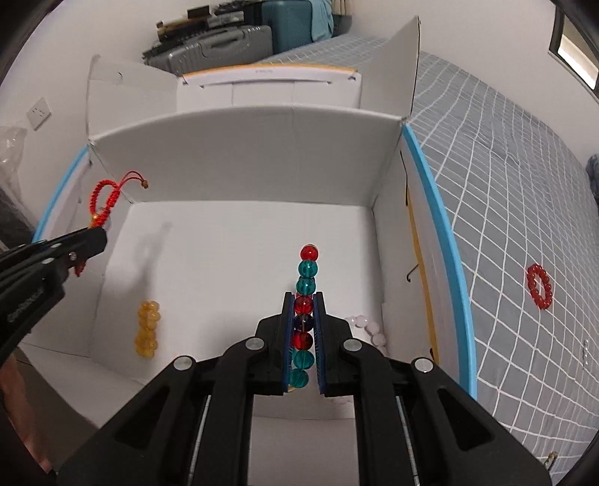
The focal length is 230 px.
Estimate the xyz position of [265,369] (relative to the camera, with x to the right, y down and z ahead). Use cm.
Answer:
(-1.3, 4.0, 6.5)

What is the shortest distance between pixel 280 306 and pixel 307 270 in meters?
0.098

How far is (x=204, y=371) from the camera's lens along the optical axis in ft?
0.208

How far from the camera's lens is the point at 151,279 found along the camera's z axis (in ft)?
0.677

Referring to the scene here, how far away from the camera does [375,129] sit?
0.168 m

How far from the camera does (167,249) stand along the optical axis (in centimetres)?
22.4

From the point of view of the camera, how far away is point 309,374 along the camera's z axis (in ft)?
0.558

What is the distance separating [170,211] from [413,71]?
30.0cm

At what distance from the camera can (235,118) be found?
164 mm

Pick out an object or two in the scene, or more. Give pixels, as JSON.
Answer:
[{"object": "yellow bead bracelet", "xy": [148, 329]}, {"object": "red bead bracelet", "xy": [539, 286]}, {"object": "pale pink bead bracelet", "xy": [369, 330]}, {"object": "grey checked bed", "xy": [505, 168]}]

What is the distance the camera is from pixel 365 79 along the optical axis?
0.975 feet

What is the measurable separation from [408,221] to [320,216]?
0.111 m

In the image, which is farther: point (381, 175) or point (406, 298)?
point (381, 175)

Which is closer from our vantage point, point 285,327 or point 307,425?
point 285,327

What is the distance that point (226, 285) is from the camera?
0.208 m

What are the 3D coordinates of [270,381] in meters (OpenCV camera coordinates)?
(-0.011, 0.042, 0.060)

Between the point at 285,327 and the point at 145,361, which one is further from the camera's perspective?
the point at 145,361

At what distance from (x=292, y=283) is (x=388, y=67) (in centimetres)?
26.0
